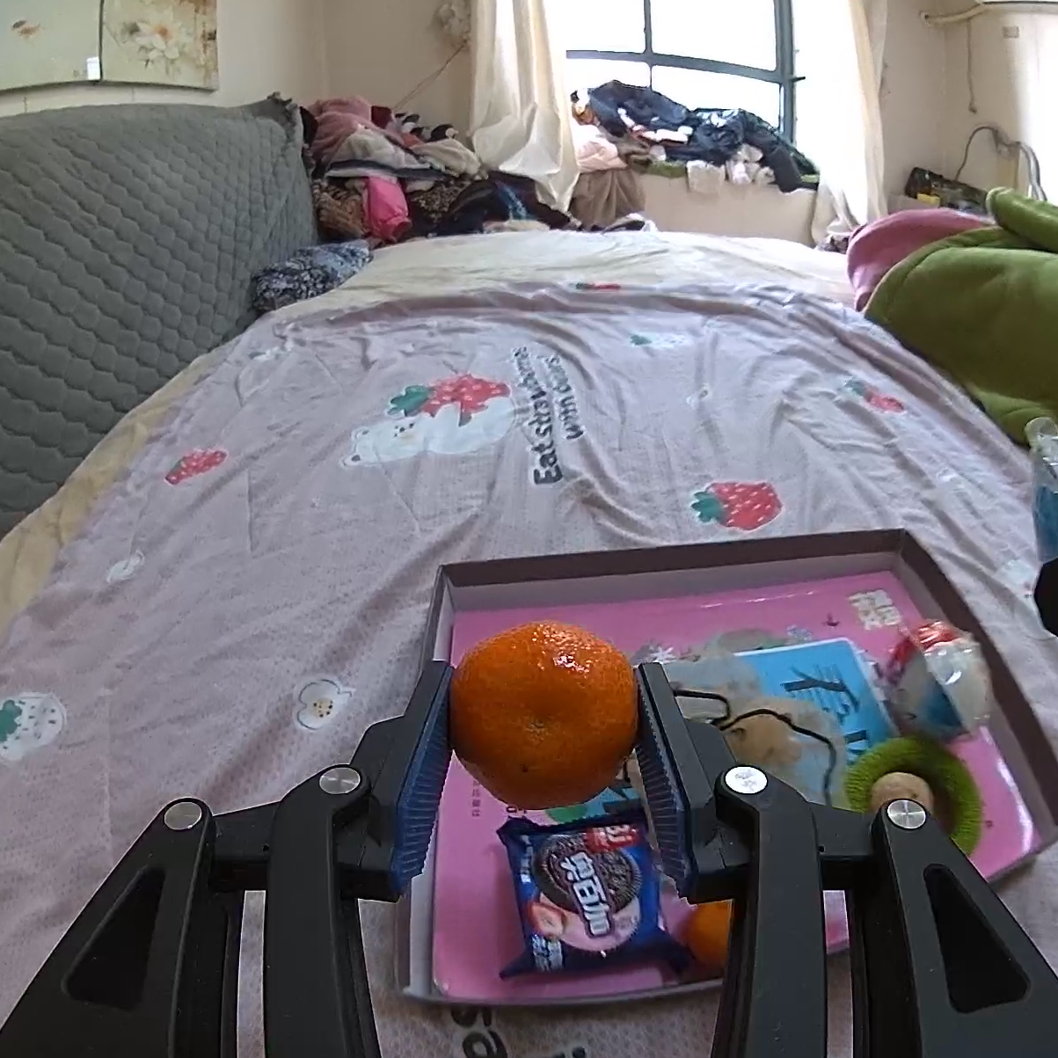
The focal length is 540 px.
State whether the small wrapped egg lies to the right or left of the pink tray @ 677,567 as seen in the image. right
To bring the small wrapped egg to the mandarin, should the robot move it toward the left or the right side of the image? left
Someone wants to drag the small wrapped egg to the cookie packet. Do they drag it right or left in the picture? left
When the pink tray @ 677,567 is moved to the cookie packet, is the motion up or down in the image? down
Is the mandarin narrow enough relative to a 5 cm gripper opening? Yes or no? yes
